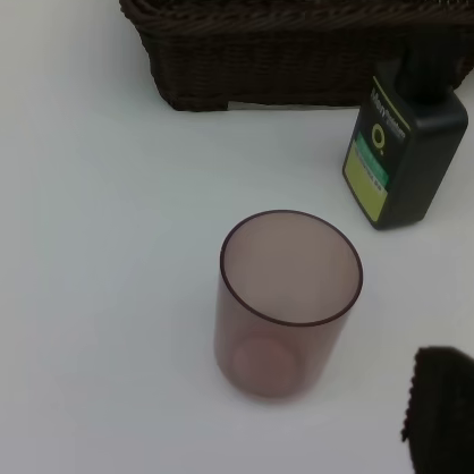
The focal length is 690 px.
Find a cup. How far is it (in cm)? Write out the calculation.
Location: (291, 274)
Edges: (282, 397), (295, 211)
Size in the image = √((295 - 282)² + (397 - 211)²) = 186 px
Physical size ≈ 10.0 cm
Depth = focal length × physical size / size in the image = 690 × 10.0 / 186 = 37.1 cm
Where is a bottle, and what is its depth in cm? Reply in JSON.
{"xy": [411, 127], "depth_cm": 39.3}
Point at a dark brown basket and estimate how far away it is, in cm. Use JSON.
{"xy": [246, 15], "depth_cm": 45.2}
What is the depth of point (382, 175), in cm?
43.6
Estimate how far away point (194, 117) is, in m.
0.533
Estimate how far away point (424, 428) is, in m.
0.116
